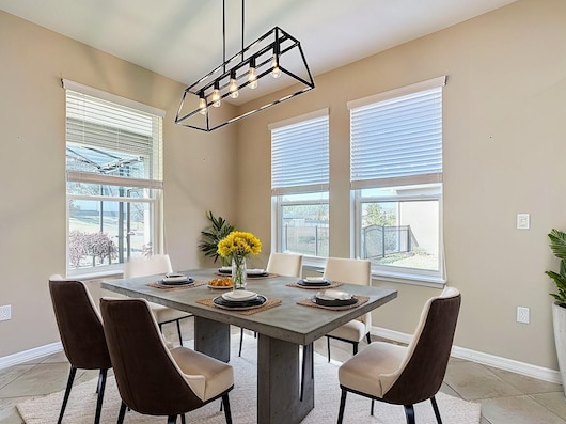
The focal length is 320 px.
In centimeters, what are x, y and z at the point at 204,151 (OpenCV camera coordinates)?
(-104, -81, 440)

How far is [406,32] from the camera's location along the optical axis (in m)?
2.98

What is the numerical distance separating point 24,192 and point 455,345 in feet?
13.2

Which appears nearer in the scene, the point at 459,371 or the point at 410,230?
the point at 459,371

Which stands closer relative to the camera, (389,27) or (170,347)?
(170,347)

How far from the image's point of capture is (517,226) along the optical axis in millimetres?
2505

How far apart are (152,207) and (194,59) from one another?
175cm

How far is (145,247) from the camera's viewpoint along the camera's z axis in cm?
389

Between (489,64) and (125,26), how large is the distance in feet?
10.5

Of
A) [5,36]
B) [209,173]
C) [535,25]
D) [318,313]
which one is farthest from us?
[209,173]

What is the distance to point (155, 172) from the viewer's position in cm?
393

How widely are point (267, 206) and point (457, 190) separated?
239 cm

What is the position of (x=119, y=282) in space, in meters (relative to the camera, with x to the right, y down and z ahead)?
(-1.18, 0.51, 2.40)

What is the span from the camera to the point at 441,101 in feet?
9.62

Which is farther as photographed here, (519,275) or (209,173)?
(209,173)

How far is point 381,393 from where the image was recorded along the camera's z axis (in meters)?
1.45

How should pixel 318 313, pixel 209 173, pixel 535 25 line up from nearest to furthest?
pixel 318 313
pixel 535 25
pixel 209 173

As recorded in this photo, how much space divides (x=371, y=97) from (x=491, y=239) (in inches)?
70.8

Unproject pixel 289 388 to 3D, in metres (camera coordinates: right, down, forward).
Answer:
(0.04, 0.99, 1.79)

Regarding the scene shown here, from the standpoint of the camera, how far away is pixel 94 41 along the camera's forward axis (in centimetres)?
331

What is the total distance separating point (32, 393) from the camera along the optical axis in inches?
91.5

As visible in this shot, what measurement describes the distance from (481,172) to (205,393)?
2664 millimetres

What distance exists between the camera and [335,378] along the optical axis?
8.02 ft
